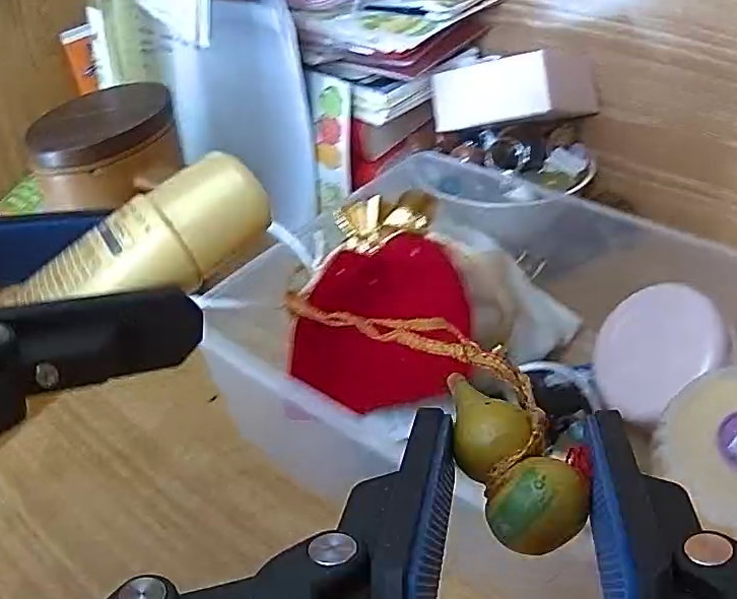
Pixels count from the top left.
pixel (115, 286) camera depth	13.2 centimeters
farther from lens, pixel (45, 333) or pixel (561, 382)	pixel (561, 382)
pixel (478, 195) observed depth	31.4 centimeters
less depth (pixel (344, 355) vs pixel (120, 167))	pixel (344, 355)
Euclidean distance pixel (344, 355) to pixel (45, 333)	14.0 centimeters
pixel (18, 561) distance from lens	23.5 centimeters
